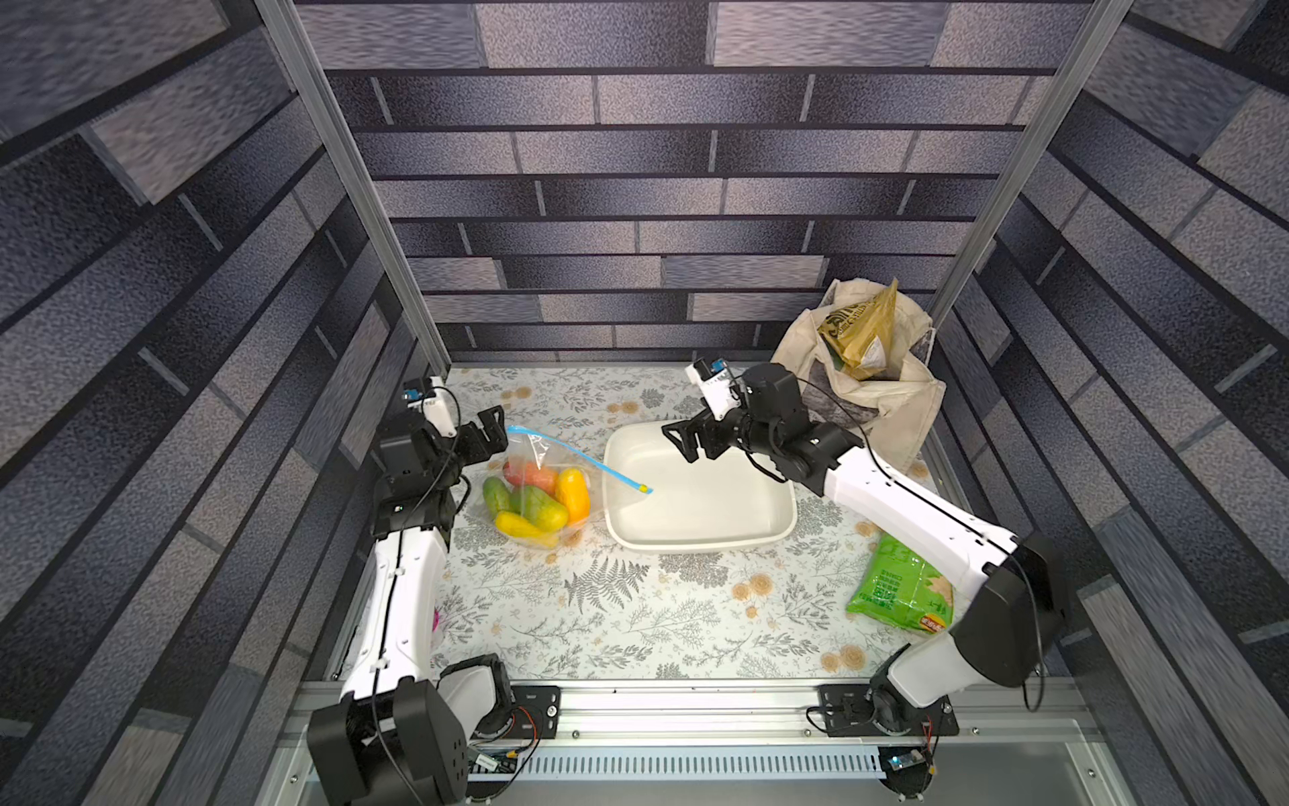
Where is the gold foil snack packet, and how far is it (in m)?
(855, 334), 0.948 m
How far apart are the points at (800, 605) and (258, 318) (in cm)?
95.8
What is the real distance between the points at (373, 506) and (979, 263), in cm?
133.7
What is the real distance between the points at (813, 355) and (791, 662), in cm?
53.5
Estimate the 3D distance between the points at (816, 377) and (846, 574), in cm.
38.0
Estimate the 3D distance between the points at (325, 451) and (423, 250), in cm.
45.6
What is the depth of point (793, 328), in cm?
94.4
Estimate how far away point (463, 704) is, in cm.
55.4
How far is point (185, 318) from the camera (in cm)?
57.4
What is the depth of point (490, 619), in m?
0.848
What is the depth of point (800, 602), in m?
0.867
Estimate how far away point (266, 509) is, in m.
0.701
